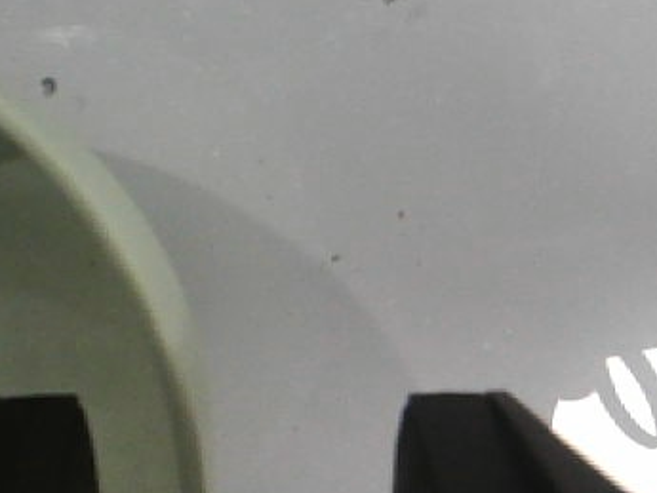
**Question:** What's the camera depth reading for the point at x=484, y=8? (Unit: mm) Roughly is fine. Write numbers in words.
**Answer:** One hundred sixty-eight millimetres.

**Question:** How far would I have to move to get from the point at x=385, y=326 to the point at x=364, y=99 in a straight line? (Unit: mm) Roughly is fine. Write numbers in words.
**Answer:** Forty-two millimetres.

**Question:** How much further from the lens than the point at x=0, y=406 is the point at x=494, y=179? (Unit: mm) Roughly is fine. Write numbers in words.
**Answer:** Seventy-one millimetres.

**Question:** Depth of the point at x=606, y=410 from the viewer? (Unit: mm) Roughly is fine. Write numbers in words.
**Answer:** One hundred seventy-six millimetres.

**Question:** 330 millimetres: is the point at x=385, y=326 farther than that from the camera?
**Answer:** No.

**Question:** Which is nearer in depth, the point at x=364, y=99 or the point at x=494, y=406?
**Answer:** The point at x=494, y=406.

